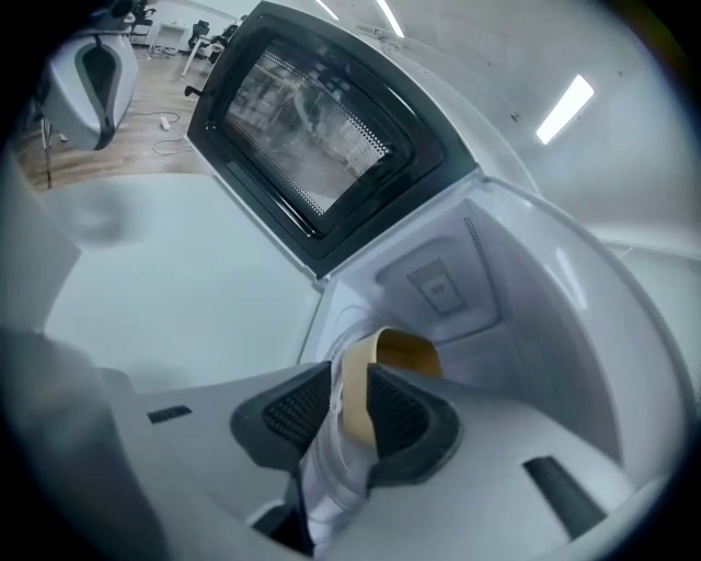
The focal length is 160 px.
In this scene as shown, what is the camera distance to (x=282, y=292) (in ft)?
0.67

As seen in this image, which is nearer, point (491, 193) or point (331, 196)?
point (491, 193)

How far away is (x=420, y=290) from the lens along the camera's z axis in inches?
9.63

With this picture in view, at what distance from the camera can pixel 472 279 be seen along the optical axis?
0.20 metres

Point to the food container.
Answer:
[402,350]

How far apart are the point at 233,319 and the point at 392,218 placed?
197 mm

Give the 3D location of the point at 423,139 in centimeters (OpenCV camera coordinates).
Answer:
(6.3, -12.6, 11.4)

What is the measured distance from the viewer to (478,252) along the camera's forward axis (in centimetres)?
15.7

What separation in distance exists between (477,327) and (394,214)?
264 millimetres

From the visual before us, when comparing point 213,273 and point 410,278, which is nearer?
point 213,273

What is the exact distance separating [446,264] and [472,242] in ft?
0.18

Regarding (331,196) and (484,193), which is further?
(331,196)

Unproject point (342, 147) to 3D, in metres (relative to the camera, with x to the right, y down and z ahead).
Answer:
(-0.011, -0.142, 0.147)

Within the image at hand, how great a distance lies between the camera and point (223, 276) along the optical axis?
15.5cm

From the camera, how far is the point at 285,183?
18.6 centimetres

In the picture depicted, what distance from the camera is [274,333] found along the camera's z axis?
173 mm

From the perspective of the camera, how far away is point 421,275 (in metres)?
0.22

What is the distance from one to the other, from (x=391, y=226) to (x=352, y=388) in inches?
6.53
